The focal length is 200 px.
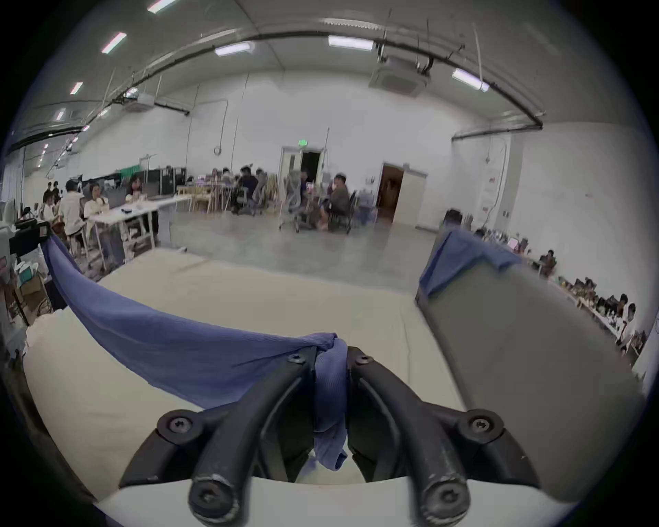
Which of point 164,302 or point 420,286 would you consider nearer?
point 164,302

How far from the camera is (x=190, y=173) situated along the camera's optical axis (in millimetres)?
6351

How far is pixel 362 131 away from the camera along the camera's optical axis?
18.368 feet

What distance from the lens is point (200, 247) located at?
96.62 inches

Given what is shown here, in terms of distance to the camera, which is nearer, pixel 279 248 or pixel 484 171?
pixel 279 248

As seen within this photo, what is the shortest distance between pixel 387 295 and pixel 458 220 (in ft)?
19.868

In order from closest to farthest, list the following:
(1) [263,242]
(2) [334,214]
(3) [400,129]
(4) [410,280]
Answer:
1. (4) [410,280]
2. (1) [263,242]
3. (2) [334,214]
4. (3) [400,129]

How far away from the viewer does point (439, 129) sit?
520.0cm

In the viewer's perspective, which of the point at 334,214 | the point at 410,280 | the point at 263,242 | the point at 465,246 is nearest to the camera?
the point at 465,246

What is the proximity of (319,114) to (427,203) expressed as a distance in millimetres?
4971

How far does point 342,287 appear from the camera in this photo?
3.831 feet

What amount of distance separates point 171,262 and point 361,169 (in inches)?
252.18

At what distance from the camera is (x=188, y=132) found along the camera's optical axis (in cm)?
559.9

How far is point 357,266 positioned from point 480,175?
23.195 feet

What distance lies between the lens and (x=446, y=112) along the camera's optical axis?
15.910 feet

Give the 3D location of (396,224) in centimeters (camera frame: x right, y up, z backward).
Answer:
(241.0, 140.5, -660.7)

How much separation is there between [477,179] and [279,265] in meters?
7.888

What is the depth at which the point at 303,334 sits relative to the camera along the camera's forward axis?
761 mm

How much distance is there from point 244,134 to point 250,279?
728.1 cm

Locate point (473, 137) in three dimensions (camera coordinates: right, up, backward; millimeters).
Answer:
(4522, 3951, -4155)

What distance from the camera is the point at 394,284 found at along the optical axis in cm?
245.3

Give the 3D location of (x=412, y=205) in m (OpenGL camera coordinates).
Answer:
(2.997, 2.100, -6.478)

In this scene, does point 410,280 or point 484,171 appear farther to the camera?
point 484,171
